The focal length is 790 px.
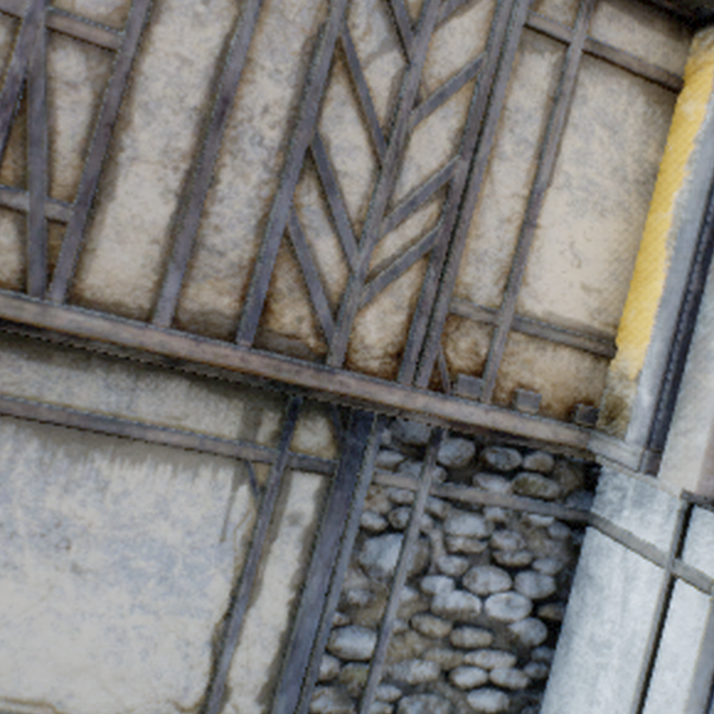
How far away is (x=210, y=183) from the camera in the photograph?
13.7 feet

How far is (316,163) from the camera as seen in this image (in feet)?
14.1

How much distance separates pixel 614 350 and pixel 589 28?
2.05 metres

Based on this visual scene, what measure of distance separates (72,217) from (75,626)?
246cm

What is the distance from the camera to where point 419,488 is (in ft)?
17.7

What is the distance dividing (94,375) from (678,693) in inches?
154

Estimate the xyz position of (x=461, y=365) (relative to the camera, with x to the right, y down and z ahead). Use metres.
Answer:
(0.64, 0.03, 4.75)

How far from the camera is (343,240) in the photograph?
4394mm

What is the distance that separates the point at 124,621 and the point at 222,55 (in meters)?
3.36

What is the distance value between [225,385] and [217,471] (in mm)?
537

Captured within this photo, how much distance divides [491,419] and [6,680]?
3.18 metres

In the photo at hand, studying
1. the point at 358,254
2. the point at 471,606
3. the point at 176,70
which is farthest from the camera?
the point at 471,606

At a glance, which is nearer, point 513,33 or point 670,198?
point 513,33

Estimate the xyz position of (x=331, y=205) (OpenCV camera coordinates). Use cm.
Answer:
(-14, -86, 434)

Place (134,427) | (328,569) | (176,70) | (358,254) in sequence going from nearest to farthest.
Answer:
1. (176,70)
2. (358,254)
3. (134,427)
4. (328,569)

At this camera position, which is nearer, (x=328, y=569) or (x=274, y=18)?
(x=274, y=18)

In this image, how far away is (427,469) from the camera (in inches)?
212

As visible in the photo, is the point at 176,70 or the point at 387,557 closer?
the point at 176,70

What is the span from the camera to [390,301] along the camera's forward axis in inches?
180

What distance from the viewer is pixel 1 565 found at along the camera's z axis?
15.5ft

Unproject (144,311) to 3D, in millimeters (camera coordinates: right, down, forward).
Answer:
(-1102, -258, 4171)

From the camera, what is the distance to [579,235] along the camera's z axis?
4875 millimetres

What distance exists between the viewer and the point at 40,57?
3.82 m
